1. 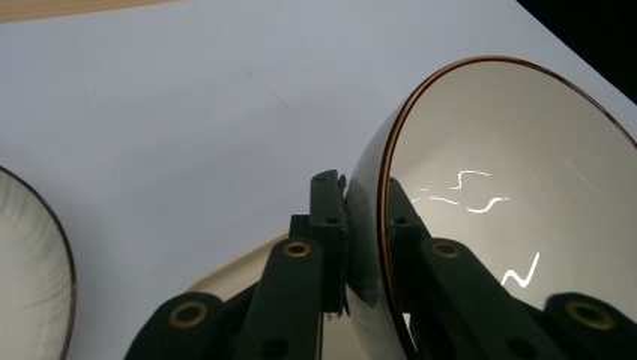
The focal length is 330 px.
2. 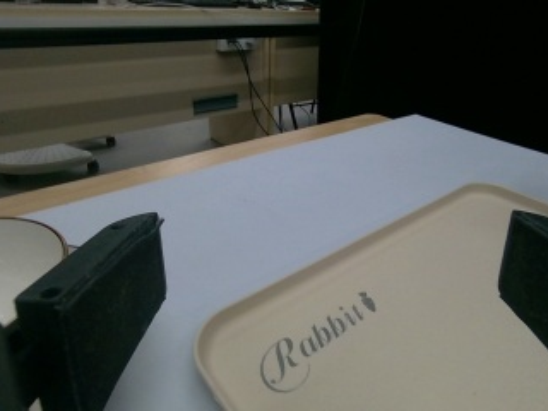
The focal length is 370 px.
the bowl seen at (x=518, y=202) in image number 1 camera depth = 11.4 centimeters.
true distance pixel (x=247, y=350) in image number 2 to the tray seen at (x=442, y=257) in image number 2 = 18.8 centimeters.
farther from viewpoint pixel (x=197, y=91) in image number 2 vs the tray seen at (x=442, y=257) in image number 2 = Pixel (x=197, y=91) in image number 2.
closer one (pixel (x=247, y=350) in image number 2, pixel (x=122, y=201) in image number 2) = Pixel (x=247, y=350) in image number 2.
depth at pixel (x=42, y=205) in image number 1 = 15.0 centimeters.
